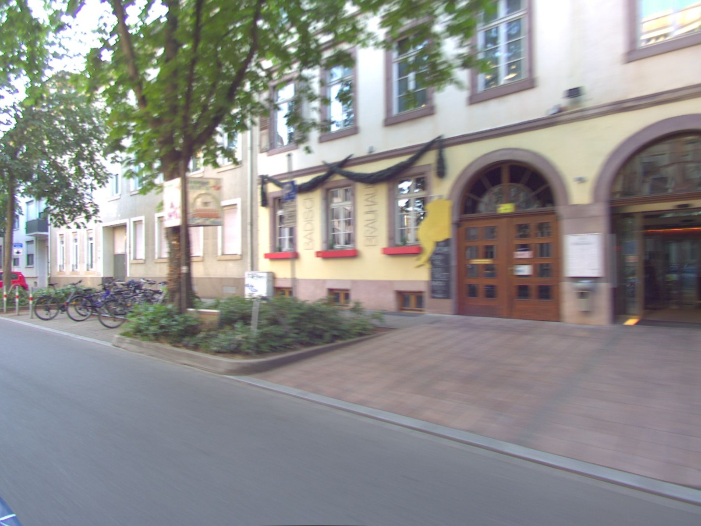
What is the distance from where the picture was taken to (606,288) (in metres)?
9.16

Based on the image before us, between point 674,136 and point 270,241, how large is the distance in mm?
11089

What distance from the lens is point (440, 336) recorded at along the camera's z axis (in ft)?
27.4

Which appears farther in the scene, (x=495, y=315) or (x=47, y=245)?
(x=47, y=245)

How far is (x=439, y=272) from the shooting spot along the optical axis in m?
11.3

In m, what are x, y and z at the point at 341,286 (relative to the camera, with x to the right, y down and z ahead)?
(-0.28, 0.70, 13.22)

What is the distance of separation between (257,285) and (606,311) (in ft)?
33.3

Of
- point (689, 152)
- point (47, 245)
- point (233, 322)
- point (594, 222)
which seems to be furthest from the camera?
point (47, 245)

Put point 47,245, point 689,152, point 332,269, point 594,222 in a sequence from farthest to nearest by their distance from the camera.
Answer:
point 47,245
point 332,269
point 689,152
point 594,222

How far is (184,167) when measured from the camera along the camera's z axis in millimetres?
7826

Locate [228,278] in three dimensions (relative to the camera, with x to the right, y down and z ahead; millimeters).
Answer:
(-4698, 584, 16560)

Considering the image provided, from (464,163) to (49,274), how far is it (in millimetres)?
30078

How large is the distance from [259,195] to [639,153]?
11.1 m

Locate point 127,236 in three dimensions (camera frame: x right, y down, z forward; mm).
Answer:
(-11562, -1350, 21858)

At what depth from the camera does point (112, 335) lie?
32.1 feet

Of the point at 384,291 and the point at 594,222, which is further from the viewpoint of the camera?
the point at 384,291

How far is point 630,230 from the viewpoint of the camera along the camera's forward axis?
35.9ft

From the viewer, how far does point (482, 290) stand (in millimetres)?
13227

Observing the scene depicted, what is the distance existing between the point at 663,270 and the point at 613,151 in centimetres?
614

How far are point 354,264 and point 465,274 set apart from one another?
3.28 metres

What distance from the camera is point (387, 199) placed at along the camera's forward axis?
12323mm

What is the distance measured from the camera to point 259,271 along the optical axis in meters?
15.5

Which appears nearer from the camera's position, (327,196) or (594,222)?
(594,222)
